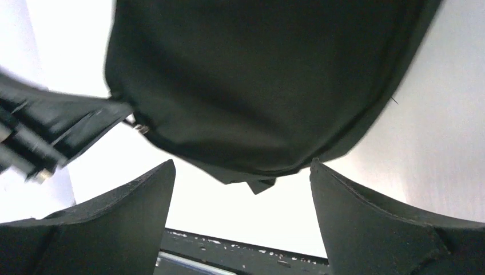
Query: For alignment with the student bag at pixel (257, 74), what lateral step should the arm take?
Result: Right 0.5 inches.
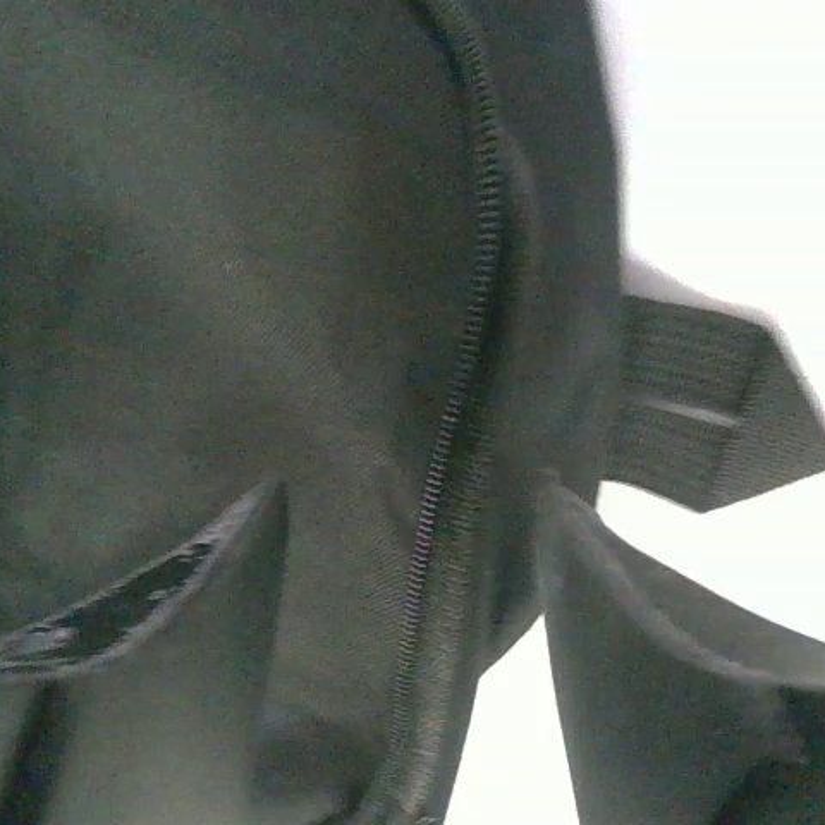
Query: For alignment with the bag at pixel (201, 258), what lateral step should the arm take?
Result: Left 2.3 inches.
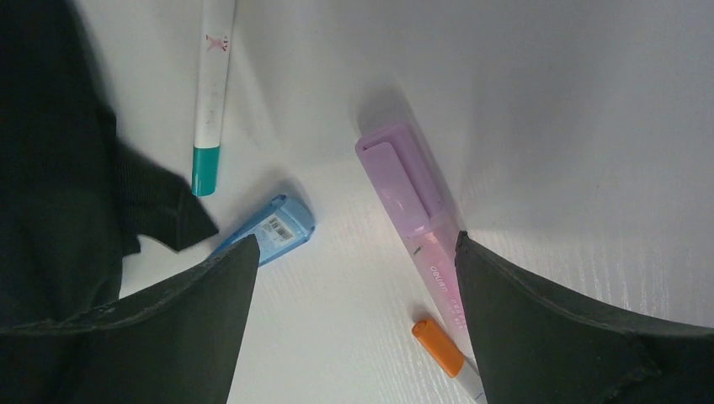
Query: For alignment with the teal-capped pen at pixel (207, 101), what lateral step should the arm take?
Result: Left 2.8 inches.
